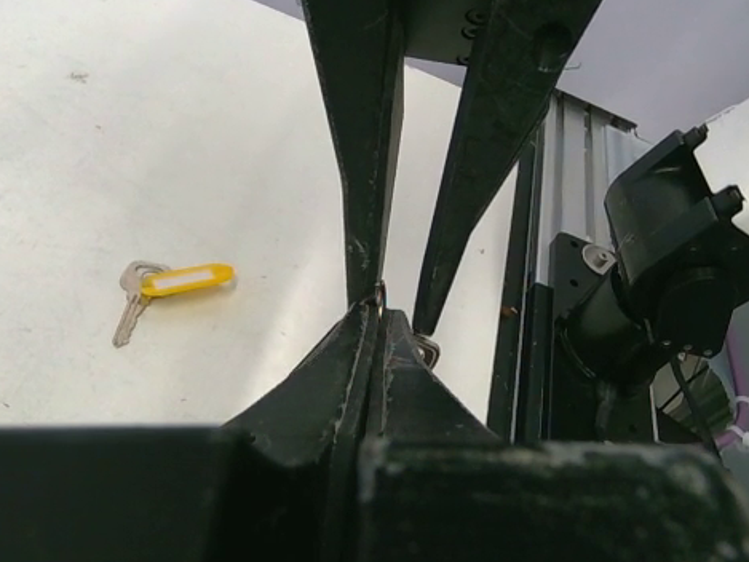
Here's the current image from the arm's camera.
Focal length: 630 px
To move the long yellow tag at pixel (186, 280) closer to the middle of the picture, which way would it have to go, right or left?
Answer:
right
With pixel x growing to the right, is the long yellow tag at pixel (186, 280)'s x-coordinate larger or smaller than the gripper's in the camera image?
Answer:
smaller
